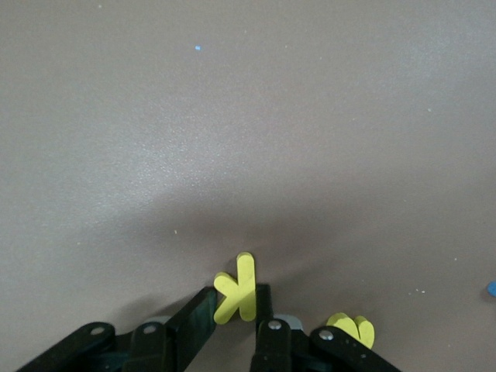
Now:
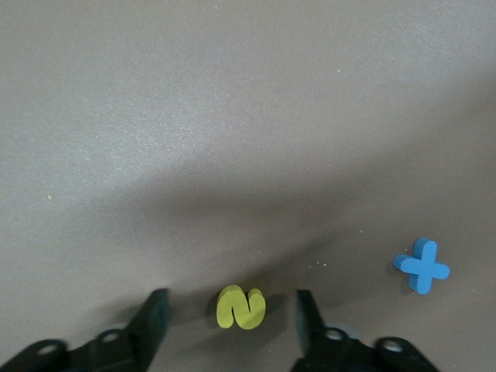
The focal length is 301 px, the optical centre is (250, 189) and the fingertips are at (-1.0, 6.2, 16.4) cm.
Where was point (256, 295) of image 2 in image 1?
[365, 323]
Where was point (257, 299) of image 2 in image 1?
[367, 326]
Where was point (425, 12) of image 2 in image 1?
out of view
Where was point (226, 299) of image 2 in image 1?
[339, 325]
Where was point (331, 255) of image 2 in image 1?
[428, 282]
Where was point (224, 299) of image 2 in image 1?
[337, 325]
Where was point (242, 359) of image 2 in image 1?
out of view
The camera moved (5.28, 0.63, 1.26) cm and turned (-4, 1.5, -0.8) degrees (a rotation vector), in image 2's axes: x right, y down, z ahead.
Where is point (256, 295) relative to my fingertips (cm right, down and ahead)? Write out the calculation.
In image 1: (365, 323)
Lens distortion: small
Without the rotation = (365, 323) rotated by (4, -1.5, 0.8) degrees = (351, 299)
Shift in x = 351 - 256 = 95 px
Pixels from centre = 351 - 250 = 101 px
Depth = (focal length * move right - pixels from centre * move ahead) / shift = (301 * 5.28 - 101 * 1.26) / 95 = (1589.28 - 127.26) / 95 = 1462.02 / 95 = 15.4 cm
Right of the camera = (x - centre x) * depth / focal length = (256 - 250) * 15.4 / 301 = 0.3 cm
Down from the camera = (y - centre y) * depth / focal length = (295 - 189) * 15.4 / 301 = 5.4 cm
From the fingertips = (right, down, depth) - fingertips = (0.3, 5.4, 15.4) - (-1.0, 6.2, 16.4) = (1.3, -0.8, -1.0) cm
Would closing now pinch that exact spot? yes
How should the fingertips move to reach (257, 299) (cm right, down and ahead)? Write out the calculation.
In image 1: (367, 326)
Lens distortion: small
Without the rotation = (367, 326) rotated by (4, -1.5, 0.8) degrees = (353, 302)
Shift in x = 353 - 257 = 96 px
Pixels from centre = 353 - 250 = 103 px
Depth = (focal length * move right - pixels from centre * move ahead) / shift = (301 * 5.28 - 103 * 1.26) / 96 = (1589.28 - 129.78) / 96 = 1459.5 / 96 = 15.2 cm
Right of the camera = (x - centre x) * depth / focal length = (257 - 250) * 15.2 / 301 = 0.4 cm
Down from the camera = (y - centre y) * depth / focal length = (299 - 189) * 15.2 / 301 = 5.6 cm
From the fingertips = (right, down, depth) - fingertips = (0.4, 5.6, 15.2) - (-1.0, 6.2, 16.4) = (1.4, -0.6, -1.2) cm
Would closing now pinch that exact spot? yes
